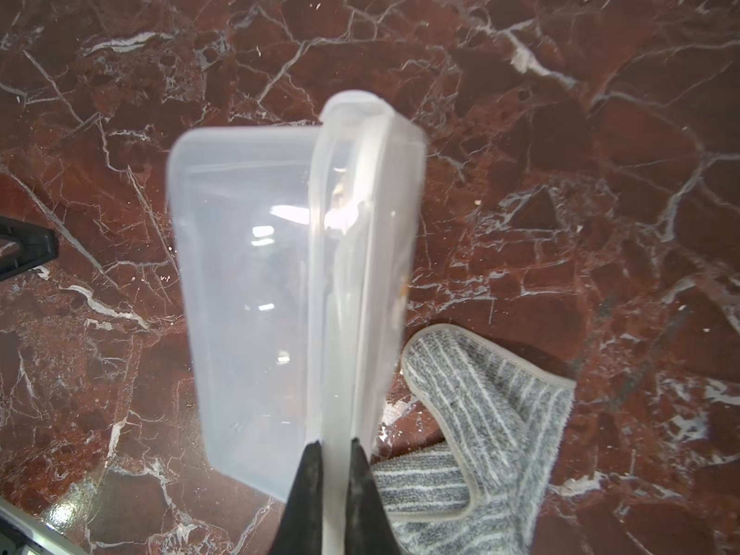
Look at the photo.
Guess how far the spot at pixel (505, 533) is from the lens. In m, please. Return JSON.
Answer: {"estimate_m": 0.270}
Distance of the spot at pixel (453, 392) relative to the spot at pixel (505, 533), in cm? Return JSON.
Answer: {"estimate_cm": 10.8}
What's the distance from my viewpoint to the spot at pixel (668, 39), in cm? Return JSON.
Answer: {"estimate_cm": 33.6}
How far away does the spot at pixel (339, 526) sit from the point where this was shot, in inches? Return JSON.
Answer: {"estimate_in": 3.2}
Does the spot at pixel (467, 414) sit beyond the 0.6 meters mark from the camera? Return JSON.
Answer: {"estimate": false}
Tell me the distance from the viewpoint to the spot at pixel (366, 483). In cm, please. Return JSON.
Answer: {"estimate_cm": 7.6}
